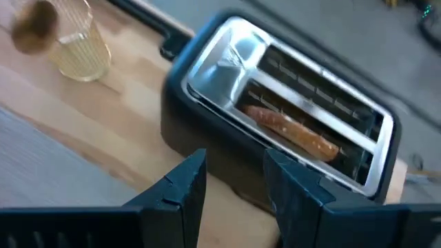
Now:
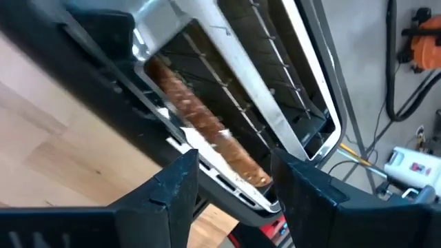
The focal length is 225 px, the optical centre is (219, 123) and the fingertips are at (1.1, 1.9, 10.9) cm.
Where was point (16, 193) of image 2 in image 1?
out of view
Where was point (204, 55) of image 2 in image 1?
[262, 97]
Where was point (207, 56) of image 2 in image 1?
[264, 97]
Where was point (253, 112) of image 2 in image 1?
[310, 122]
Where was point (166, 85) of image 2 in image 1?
[249, 112]
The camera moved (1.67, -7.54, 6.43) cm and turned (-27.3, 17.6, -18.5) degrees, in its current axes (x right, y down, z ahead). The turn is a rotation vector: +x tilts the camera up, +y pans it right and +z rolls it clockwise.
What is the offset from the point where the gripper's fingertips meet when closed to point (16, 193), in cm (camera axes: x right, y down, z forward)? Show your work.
Same point in image 1: out of view, so can't triangulate
Depth ~ 23.7 cm
Right of the camera ~ -21.6 cm
Down from the camera ~ 7.5 cm
From the fingertips = (right, down, depth) - fingertips = (-21.6, 7.5, 23.7) - (1.1, 1.9, 10.9) = (-22.7, 5.6, 12.8) cm
Between the fingers? no
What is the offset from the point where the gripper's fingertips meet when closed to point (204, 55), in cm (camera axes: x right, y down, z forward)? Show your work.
Same point in image 1: (262, 97)
Lens distortion: small
Without the rotation = (262, 97) rotated by (27.3, -17.6, 18.5) degrees = (220, -18)
Disparity in y = -18 - 55 = -73 px
Pixels from centre = -18 - 123 = -141 px
Depth = (focal length * move down - pixels from centre * move ahead) / disparity = (225 * (-7.54) - (-141) * 6.43) / (-73) = (-1696.5 - (-906.63)) / (-73) = -789.87 / (-73) = 10.8 cm
Right of the camera = (x - centre x) * depth / focal length = (204 - 219) * 10.8 / 225 = -0.7 cm
Down from the camera = (y - centre y) * depth / focal length = (55 - 123) * 10.8 / 225 = -3.3 cm
From the fingertips = (right, down, depth) - fingertips = (-0.7, -3.3, 10.8) - (1.1, 1.9, 10.9) = (-1.8, -5.2, -0.1) cm
Between the fingers? no
